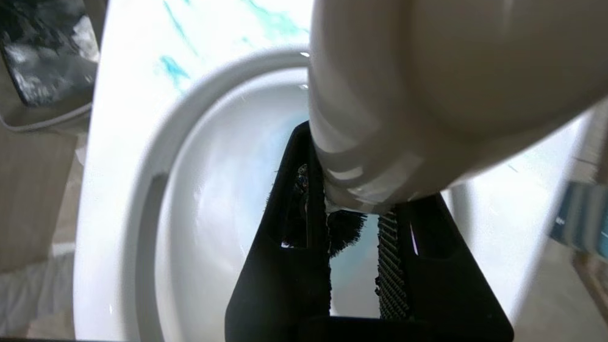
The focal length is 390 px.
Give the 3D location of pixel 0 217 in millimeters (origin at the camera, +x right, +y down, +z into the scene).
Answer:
(-505, 77, 664)

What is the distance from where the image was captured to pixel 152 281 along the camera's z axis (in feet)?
1.28

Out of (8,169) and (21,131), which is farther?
(8,169)

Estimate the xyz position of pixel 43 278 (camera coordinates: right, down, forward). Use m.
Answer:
(-0.413, 0.169, 0.635)

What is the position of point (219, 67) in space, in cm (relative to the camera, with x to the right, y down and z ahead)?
(-6.9, -8.5, 31.9)

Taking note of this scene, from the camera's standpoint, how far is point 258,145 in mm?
454

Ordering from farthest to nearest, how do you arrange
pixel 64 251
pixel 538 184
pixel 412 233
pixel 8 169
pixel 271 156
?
pixel 64 251
pixel 8 169
pixel 271 156
pixel 538 184
pixel 412 233

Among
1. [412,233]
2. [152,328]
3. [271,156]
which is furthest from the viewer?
[271,156]

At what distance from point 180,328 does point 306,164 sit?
1.182 feet

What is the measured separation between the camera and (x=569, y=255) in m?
0.68

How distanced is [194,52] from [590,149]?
0.68m

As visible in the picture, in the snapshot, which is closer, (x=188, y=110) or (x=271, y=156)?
(x=188, y=110)

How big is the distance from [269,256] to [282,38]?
260 millimetres

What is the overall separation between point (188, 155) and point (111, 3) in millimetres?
152

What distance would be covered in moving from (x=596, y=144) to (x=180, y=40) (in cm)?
69.6

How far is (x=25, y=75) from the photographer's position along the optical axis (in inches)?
19.40

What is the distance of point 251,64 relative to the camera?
333mm

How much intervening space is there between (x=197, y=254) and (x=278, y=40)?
25.3 cm

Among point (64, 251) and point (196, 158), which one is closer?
point (196, 158)

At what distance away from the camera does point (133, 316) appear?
357mm

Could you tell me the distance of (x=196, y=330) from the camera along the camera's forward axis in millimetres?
418

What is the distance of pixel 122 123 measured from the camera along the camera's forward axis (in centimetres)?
33.0

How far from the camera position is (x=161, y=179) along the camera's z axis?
0.38m
